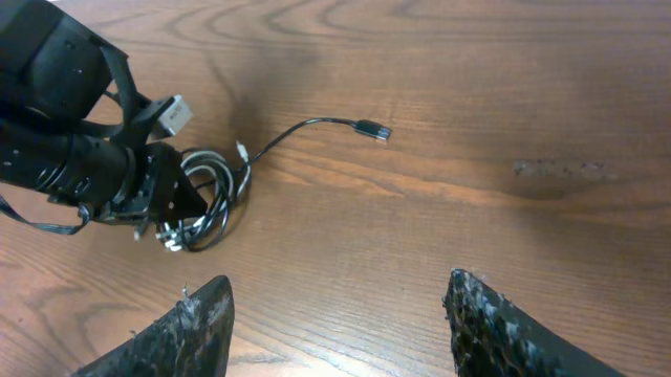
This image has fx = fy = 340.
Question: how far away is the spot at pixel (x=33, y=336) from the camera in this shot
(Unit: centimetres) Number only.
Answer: 44.6

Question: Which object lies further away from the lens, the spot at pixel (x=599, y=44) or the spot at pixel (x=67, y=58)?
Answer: spot at pixel (x=599, y=44)

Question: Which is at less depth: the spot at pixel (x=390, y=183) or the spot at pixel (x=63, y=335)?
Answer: spot at pixel (x=390, y=183)

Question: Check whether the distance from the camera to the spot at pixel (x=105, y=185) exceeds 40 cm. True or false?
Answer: False.

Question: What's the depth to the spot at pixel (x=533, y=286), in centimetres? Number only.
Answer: 28.8

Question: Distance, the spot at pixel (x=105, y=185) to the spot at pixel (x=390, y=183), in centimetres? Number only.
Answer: 26.1

